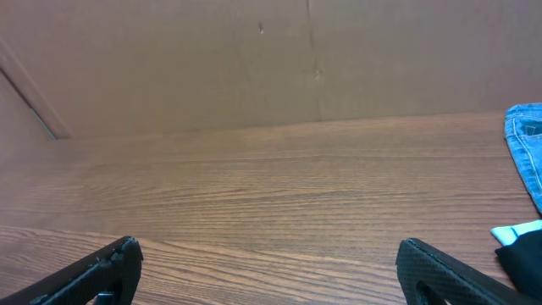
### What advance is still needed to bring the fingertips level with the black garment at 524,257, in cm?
10.5

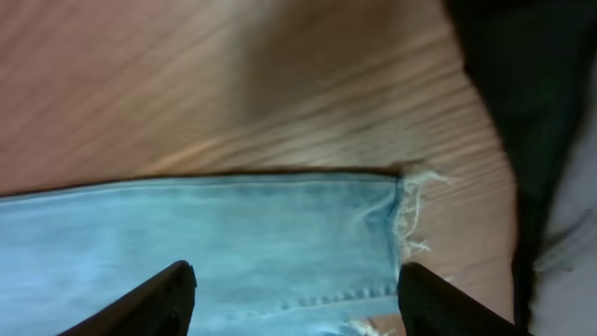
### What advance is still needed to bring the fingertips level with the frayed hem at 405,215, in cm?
9.6

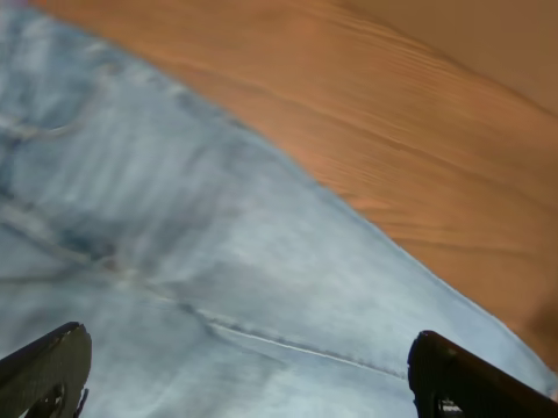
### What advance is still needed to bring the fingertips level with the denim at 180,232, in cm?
29.5

